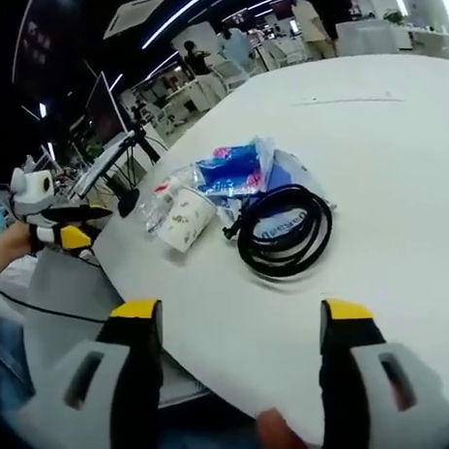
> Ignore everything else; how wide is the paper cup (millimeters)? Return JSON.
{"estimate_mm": 52}
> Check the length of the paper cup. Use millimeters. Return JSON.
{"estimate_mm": 82}
